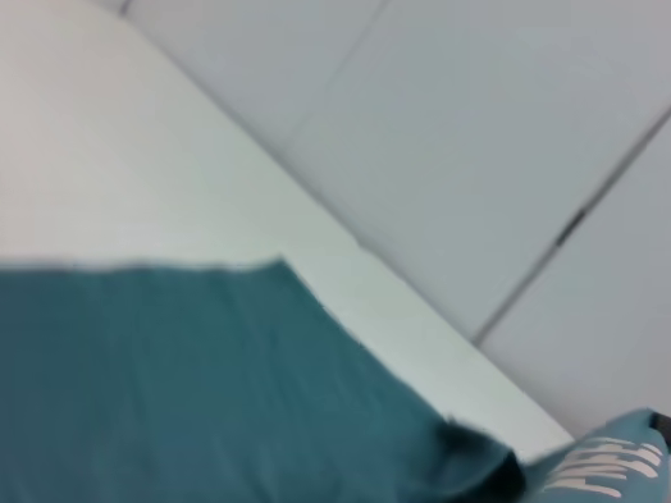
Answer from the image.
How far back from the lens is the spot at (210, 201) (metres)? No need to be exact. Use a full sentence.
The range from the camera to the spot at (210, 201) is 0.78 m.
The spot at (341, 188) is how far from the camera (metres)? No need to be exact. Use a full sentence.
The z-distance from the camera to the spot at (341, 188) is 1.06 m.
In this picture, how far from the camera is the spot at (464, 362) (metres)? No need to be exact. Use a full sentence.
The spot at (464, 362) appears at a camera distance of 0.87 m.
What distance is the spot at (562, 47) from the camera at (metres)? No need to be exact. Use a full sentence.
The distance between the lens and the spot at (562, 47) is 0.91 m.
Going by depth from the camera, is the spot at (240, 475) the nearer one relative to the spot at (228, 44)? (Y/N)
Y
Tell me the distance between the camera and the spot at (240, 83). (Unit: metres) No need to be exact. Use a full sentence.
The camera sees the spot at (240, 83) at a depth of 1.15 m.
